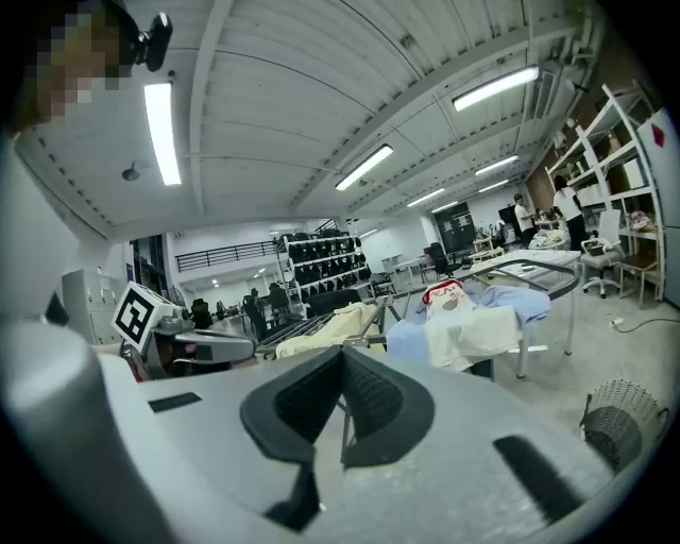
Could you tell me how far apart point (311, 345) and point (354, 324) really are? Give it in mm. Approximately 258 mm.
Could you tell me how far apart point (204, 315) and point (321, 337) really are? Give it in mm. Approximately 4982 mm.
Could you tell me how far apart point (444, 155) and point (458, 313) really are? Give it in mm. Approximately 3874 mm.
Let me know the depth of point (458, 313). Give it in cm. About 36.5 cm.
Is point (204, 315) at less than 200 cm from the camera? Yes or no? No.
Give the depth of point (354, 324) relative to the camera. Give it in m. 0.753 m or so.
